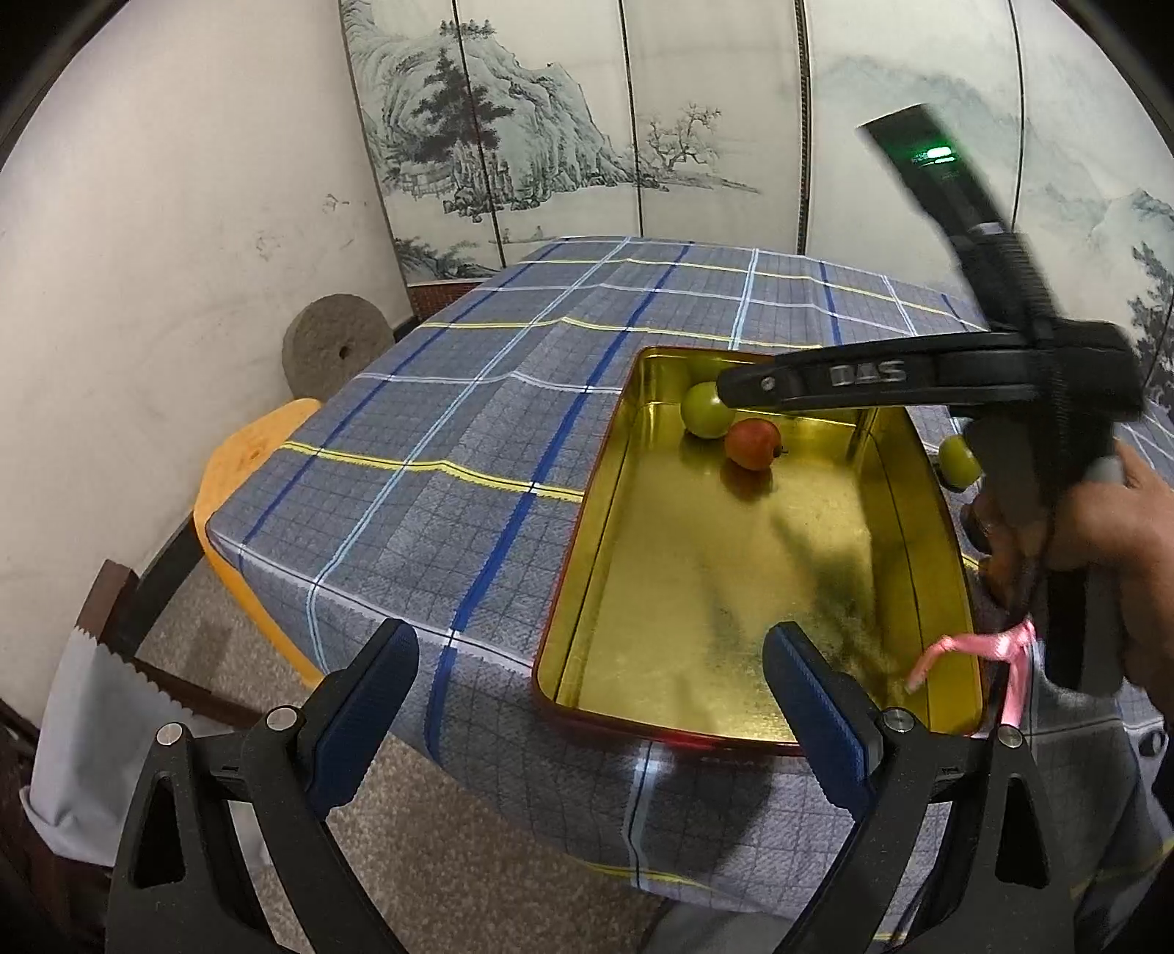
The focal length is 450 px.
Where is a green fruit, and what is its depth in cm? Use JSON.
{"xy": [706, 419], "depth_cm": 27.1}
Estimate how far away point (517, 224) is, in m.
1.23
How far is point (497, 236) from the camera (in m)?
1.29
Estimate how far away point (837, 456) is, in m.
0.27
